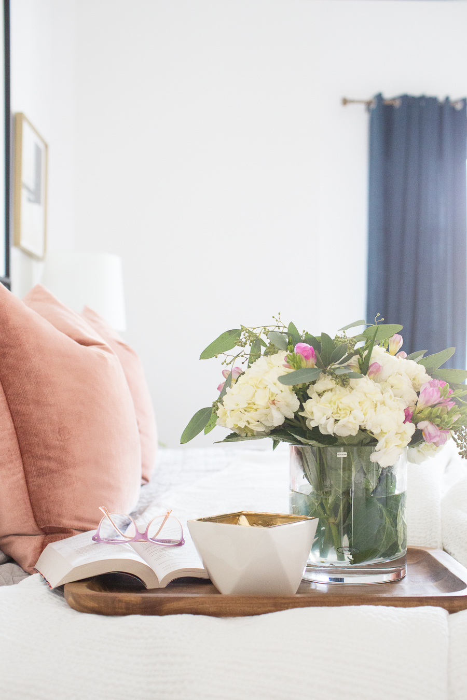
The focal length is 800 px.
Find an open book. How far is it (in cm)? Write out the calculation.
Location: (118, 559)
Endpoints: (38, 559), (201, 562)
Span in the image = sqrt((201 - 38)**2 + (562 - 559)**2) = 163 px
Actual span ~ 23.9 cm
Distance from the camera = focal length * actual span / span in the image = 800 * 23.9 / 163 = 117.3 cm
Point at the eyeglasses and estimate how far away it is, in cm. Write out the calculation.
Location: (132, 533)
Endpoints: (97, 527), (182, 533)
Span in the image = sqrt((182 - 97)**2 + (533 - 527)**2) = 85 px
Actual span ~ 13.6 cm
Distance from the camera = focal length * actual span / span in the image = 800 * 13.6 / 85 = 128.0 cm
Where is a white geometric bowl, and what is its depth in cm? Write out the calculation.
Location: (255, 550)
Endpoints: (196, 546), (308, 553)
Span in the image = sqrt((308 - 196)**2 + (553 - 546)**2) = 112 px
Actual span ~ 15.3 cm
Distance from the camera = focal length * actual span / span in the image = 800 * 15.3 / 112 = 109.3 cm
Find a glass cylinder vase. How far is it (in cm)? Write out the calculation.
Location: (352, 512)
Endpoints: (324, 446), (376, 582)
Span in the image = sqrt((376 - 324)**2 + (582 - 446)**2) = 146 px
Actual span ~ 21.1 cm
Distance from the camera = focal length * actual span / span in the image = 800 * 21.1 / 146 = 115.6 cm
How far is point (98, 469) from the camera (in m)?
1.44
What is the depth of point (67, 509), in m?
1.38
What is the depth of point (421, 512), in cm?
152.2
